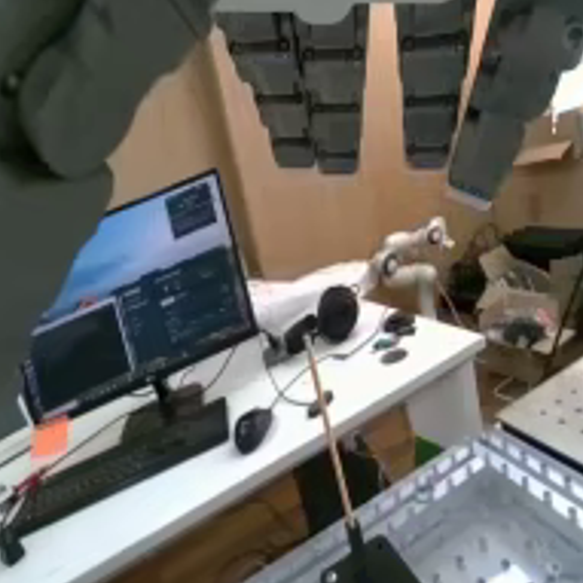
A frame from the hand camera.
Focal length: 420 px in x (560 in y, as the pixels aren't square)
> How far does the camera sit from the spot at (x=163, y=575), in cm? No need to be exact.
168 cm
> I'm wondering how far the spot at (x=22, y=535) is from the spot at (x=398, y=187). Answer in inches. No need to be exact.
106 in
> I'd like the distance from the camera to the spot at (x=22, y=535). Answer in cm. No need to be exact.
78 cm
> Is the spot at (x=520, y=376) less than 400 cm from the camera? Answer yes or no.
yes
